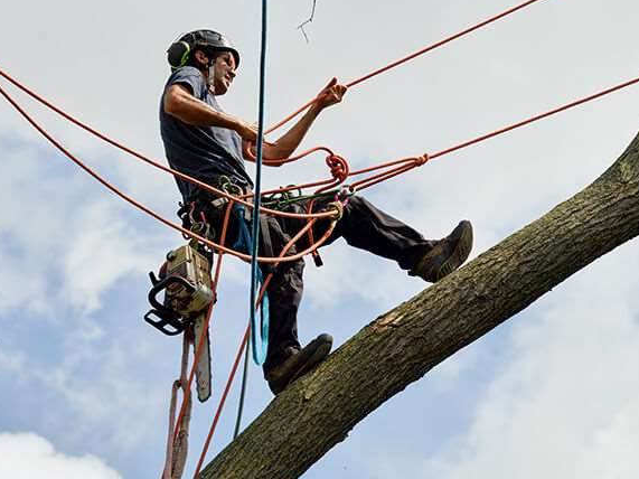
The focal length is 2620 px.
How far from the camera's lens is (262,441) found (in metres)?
6.86

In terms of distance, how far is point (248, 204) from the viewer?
8.05 metres

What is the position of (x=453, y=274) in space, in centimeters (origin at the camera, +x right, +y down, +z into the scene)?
(37, 10, 716)

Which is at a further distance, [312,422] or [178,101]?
[178,101]

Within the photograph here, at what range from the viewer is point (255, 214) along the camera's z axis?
7.08 m

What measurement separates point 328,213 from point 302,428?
1.57 m

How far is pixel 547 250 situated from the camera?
7.11 metres

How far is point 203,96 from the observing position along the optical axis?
339 inches

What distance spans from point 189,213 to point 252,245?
2.65ft

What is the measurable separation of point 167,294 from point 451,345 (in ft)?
3.29

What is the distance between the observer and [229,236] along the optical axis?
26.8ft

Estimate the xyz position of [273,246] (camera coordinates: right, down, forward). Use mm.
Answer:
(-142, 23, 8117)

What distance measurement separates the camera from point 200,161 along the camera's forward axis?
27.5ft

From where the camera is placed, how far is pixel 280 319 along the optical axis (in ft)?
26.3

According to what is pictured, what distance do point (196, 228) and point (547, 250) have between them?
1.44 meters

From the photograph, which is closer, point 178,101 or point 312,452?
point 312,452

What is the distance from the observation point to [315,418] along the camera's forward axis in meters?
6.89

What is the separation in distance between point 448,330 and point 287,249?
3.65 feet

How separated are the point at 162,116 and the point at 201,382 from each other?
4.03 feet

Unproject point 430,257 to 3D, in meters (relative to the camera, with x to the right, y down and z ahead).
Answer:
(0.36, 0.06, 8.46)
